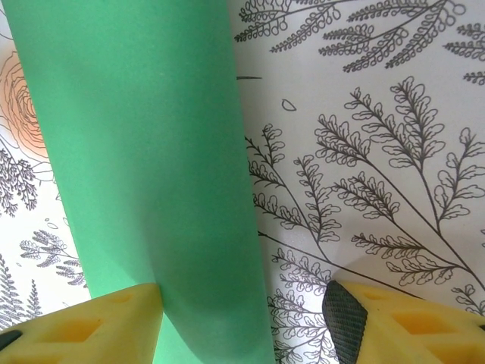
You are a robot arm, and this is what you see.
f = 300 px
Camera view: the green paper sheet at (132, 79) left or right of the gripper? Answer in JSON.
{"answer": "left"}
